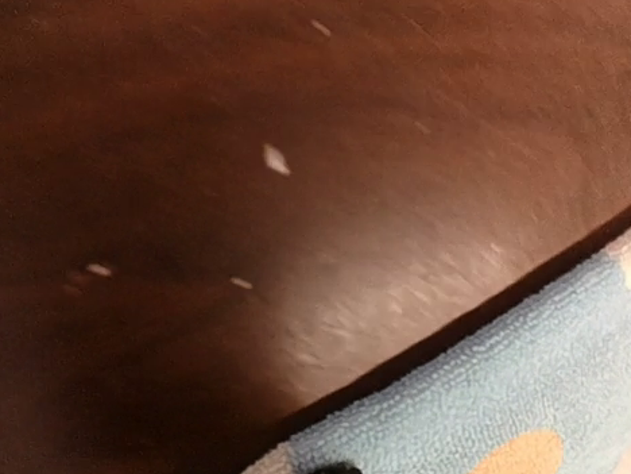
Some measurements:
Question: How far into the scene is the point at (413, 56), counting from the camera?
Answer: The depth of the point at (413, 56) is 78 millimeters.

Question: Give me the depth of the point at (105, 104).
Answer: From the look of it, the point at (105, 104) is 64 millimeters from the camera.

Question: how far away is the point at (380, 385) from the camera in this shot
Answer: The distance between the camera and the point at (380, 385) comes out to 92 millimeters.

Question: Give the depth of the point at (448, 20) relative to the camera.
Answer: The distance between the lens and the point at (448, 20) is 78 millimeters.

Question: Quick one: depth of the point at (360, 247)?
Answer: The camera sees the point at (360, 247) at a depth of 83 millimeters.

